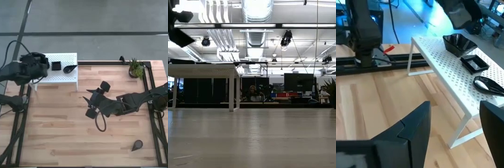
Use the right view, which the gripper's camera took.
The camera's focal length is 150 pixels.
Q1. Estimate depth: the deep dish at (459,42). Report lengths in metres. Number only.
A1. 0.469

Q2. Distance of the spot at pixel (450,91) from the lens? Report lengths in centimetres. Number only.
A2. 34.8

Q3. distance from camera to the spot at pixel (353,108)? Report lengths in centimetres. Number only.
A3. 44.9

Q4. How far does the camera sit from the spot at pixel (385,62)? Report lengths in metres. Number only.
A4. 0.580

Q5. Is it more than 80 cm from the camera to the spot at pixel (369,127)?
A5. no

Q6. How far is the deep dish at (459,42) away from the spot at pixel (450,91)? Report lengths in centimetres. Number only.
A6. 20.0

